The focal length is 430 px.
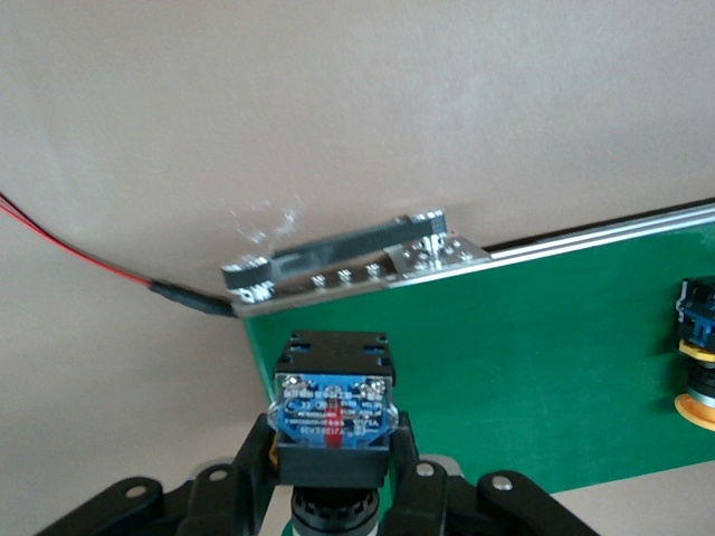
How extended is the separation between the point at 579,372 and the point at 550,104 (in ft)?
0.535

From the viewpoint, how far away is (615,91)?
0.880 ft

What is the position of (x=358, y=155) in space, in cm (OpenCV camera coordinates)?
(-0.2, -7.3, 27.0)

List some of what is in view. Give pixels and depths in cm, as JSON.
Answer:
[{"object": "button", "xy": [334, 415], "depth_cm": 12.5}]

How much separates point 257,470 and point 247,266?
0.116 meters

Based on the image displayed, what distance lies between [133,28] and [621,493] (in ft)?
1.576

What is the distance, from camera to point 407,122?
10.47 inches

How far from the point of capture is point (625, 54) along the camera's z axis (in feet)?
0.862

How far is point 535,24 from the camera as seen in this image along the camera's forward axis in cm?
25.5

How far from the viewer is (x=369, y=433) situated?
0.417ft

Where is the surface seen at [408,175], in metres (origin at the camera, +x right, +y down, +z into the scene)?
(0.030, -0.062, 0.275)

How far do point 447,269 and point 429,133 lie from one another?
9.7 cm

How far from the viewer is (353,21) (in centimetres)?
25.0

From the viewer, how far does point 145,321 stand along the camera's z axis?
0.291m

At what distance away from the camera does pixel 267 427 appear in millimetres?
147

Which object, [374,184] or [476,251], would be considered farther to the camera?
[374,184]

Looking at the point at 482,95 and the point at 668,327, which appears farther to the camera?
the point at 482,95

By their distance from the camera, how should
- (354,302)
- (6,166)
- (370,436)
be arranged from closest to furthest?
(370,436)
(354,302)
(6,166)
